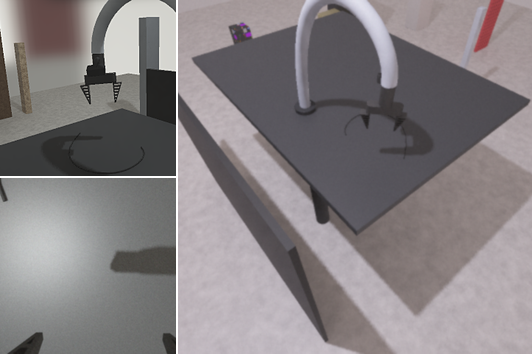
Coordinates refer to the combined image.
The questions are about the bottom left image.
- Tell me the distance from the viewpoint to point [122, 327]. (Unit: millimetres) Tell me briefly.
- The estimated depth of point [122, 327] from the camera is 264 mm.
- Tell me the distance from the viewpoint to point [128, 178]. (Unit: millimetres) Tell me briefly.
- The estimated depth of point [128, 178] from the camera is 215 mm.
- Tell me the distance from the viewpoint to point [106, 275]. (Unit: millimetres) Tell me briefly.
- The estimated depth of point [106, 275] from the camera is 248 mm.
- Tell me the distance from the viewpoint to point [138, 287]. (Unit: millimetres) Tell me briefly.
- The estimated depth of point [138, 287] from the camera is 246 mm.
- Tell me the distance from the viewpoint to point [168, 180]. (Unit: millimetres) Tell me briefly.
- The estimated depth of point [168, 180] from the camera is 211 mm.
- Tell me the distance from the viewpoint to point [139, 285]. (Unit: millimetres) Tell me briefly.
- The estimated depth of point [139, 285] from the camera is 246 mm.
